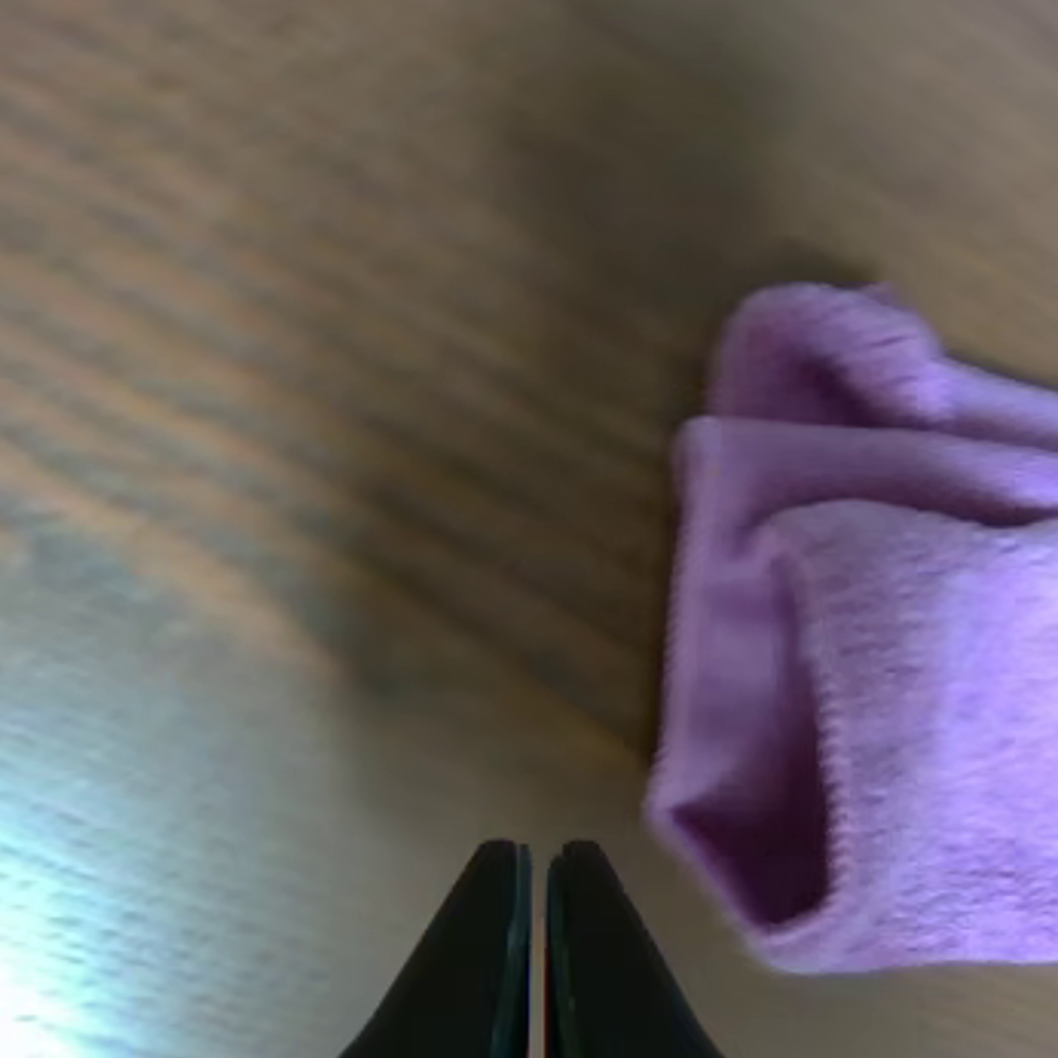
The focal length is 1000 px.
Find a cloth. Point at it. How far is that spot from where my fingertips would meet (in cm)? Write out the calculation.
Where the fingertips would meet: pixel (523, 890), depth ~ 9.5 cm
Cloth: pixel (1032, 662), depth ~ 18.1 cm
Forward = object depth - fingertip depth = 18.1 - 9.5 = 8.6 cm
Right of the fingertips ~ 9.2 cm
Down from the fingertips ~ -1.1 cm
Total distance = sqrt(forward**2 + right**2 + down**2) = sqrt(8.6**2 + 9.2**2 + (-1.1)**2) = 12.6 cm
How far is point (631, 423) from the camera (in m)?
0.202
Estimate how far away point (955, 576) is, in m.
0.169
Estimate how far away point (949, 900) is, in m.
0.185
